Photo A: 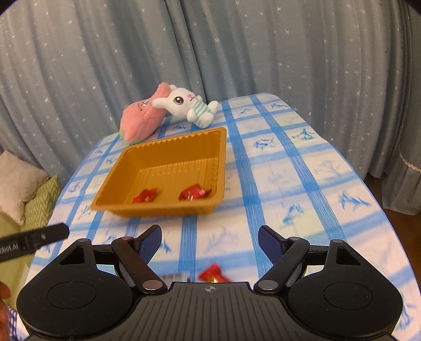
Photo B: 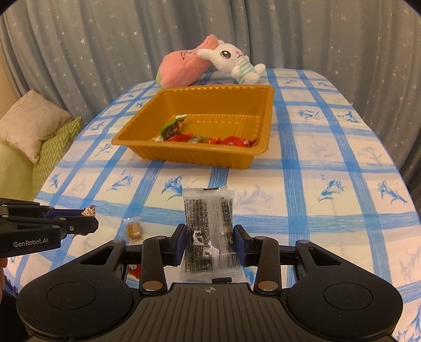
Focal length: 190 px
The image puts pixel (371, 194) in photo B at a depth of 22.9 cm.
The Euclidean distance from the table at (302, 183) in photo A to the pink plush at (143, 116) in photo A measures 50.3 cm.
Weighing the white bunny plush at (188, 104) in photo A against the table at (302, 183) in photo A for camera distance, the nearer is the table.
